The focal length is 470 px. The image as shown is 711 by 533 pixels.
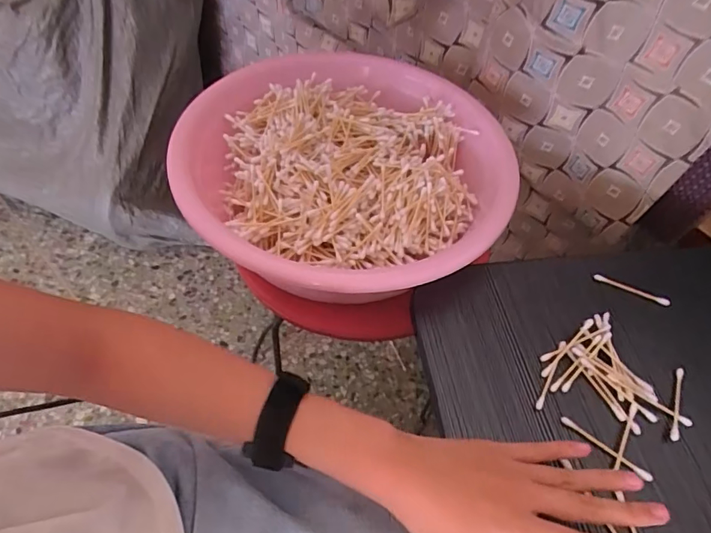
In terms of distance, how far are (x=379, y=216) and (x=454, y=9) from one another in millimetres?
381

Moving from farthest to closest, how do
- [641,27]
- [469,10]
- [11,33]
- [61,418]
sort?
1. [11,33]
2. [469,10]
3. [641,27]
4. [61,418]

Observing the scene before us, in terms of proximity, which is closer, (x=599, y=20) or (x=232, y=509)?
(x=232, y=509)

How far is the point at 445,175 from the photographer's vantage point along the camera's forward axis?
0.481 metres

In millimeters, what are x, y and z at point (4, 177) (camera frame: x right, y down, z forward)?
(-704, -179, 943)

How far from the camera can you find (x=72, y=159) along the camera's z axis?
88.0 cm

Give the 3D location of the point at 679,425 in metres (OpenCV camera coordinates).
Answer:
(0.253, 0.124, 0.367)

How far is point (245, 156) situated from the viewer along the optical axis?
48.6cm

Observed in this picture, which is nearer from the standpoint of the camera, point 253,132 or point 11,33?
point 253,132

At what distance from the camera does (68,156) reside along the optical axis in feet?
2.899

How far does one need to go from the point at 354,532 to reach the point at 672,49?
556 millimetres

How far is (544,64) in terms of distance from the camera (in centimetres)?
54.4

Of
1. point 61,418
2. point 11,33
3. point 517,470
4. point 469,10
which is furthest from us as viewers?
point 11,33

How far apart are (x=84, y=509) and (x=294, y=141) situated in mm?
348

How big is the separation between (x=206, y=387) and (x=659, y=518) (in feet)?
0.960

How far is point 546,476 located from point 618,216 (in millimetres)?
423

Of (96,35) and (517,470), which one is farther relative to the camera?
(96,35)

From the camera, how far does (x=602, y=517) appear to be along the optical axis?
11.38 inches

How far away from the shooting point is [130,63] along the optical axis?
836mm

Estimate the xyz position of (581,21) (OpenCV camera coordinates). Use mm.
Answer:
(233, -252, 485)

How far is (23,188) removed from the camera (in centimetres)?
94.4

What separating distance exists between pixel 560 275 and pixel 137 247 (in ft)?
2.854

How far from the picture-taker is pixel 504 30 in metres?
0.551
